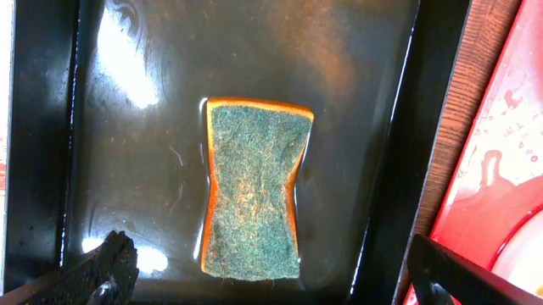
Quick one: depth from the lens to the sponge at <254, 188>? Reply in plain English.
The range from the camera to the sponge at <254, 188> is 13.5 cm.
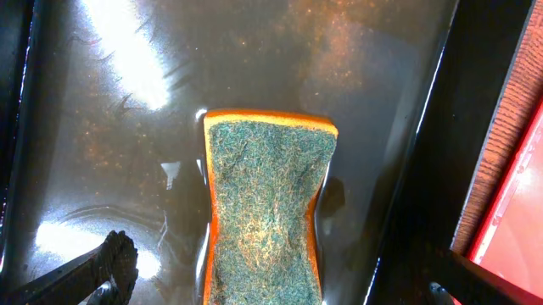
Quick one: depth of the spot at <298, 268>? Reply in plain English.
The range from the camera to the spot at <298, 268> is 11.9 cm.
